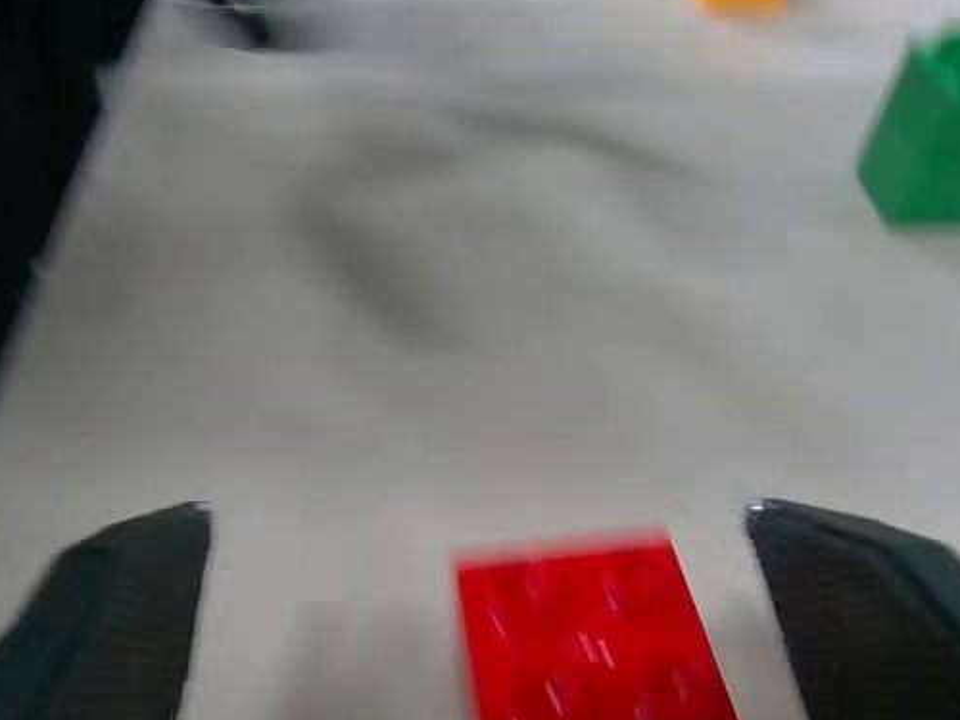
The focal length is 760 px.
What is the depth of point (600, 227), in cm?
21.1
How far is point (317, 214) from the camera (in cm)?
21.9
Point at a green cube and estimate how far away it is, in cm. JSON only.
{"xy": [949, 148], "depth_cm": 18.8}
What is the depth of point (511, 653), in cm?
10.1
